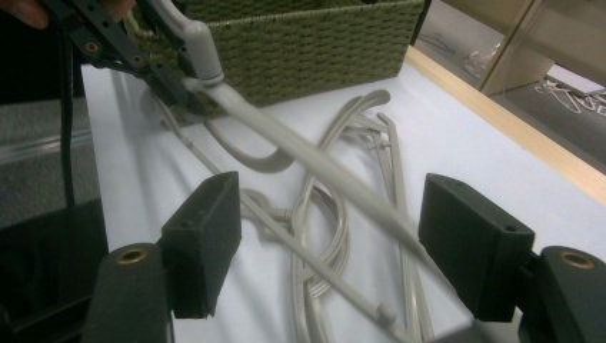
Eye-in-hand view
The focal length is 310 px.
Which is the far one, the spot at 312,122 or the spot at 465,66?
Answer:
The spot at 465,66
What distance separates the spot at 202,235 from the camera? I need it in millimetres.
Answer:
69 millimetres
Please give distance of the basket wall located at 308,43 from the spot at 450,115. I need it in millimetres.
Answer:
234 millimetres
